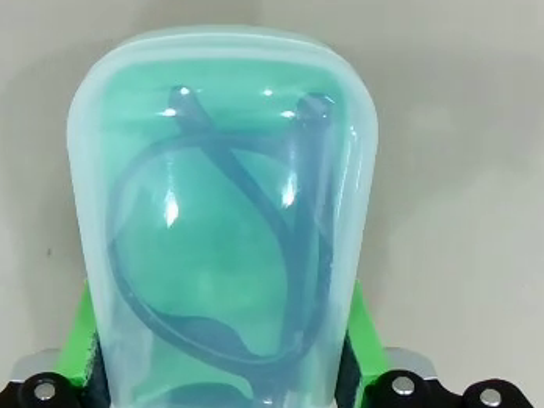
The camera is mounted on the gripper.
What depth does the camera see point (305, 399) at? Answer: About 12.9cm
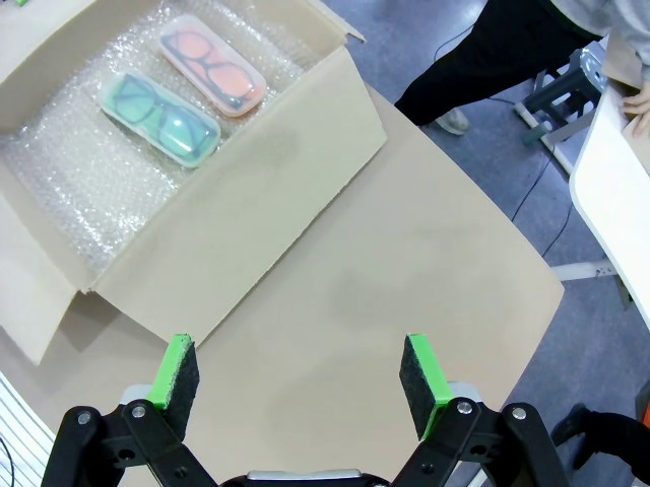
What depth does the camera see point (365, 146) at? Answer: About 39.8cm
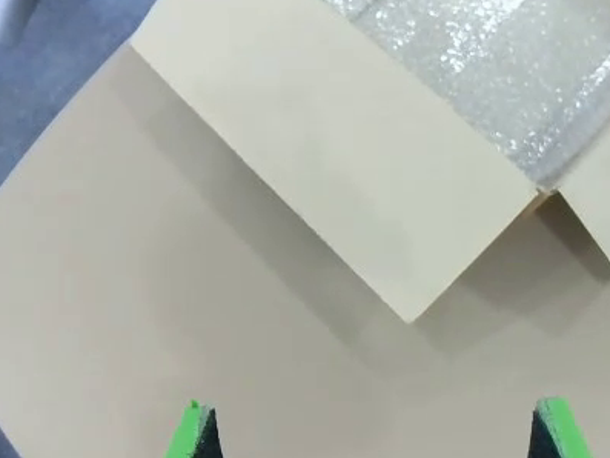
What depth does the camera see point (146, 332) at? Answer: About 47.3cm
